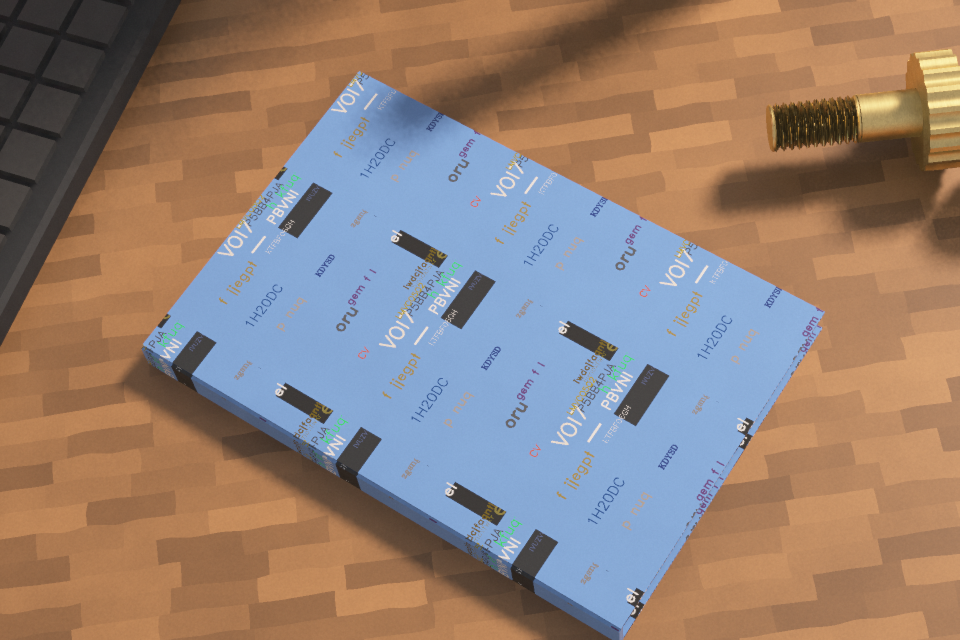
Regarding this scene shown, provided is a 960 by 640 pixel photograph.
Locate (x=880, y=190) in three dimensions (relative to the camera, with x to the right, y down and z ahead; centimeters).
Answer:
(13.1, -4.2, 65.5)

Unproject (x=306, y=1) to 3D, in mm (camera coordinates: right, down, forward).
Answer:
(-61, -113, 708)

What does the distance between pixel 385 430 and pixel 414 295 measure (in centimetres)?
4.7

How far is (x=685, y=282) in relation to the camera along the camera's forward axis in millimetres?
632

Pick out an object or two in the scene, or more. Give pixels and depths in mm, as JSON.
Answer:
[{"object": "bolt", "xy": [884, 115], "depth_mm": 638}]

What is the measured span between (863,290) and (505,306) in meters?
0.115

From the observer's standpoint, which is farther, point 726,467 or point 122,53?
point 122,53

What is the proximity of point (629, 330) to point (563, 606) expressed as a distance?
90mm

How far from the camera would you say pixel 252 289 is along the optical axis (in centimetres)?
64.3

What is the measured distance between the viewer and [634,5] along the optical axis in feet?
2.286

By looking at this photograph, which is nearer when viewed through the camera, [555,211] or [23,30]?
[555,211]

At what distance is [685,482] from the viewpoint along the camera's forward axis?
601 mm

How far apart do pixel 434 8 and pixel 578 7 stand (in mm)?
50

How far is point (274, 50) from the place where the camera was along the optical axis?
700 millimetres

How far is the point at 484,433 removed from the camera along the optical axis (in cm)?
61.4

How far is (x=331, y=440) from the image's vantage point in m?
0.616

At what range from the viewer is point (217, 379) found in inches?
24.77

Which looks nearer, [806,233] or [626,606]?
[626,606]
